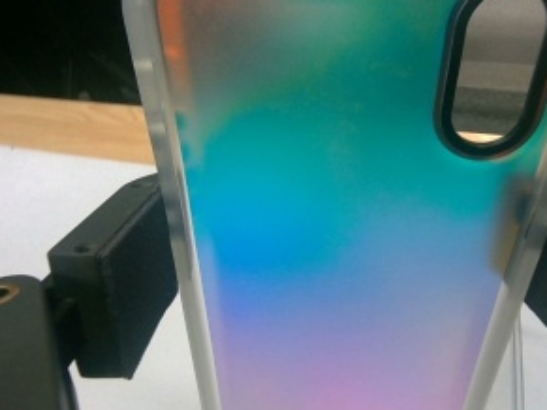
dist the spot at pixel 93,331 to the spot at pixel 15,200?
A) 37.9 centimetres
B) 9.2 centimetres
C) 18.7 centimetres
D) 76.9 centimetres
A
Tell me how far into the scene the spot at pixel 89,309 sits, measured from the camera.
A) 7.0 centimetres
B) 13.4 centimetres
A
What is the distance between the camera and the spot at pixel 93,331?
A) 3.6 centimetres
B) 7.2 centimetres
B
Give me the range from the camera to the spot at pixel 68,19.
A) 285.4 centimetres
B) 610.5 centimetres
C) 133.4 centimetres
C
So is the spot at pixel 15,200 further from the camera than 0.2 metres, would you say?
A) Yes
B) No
A
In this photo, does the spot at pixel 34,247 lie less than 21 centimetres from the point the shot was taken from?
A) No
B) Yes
A
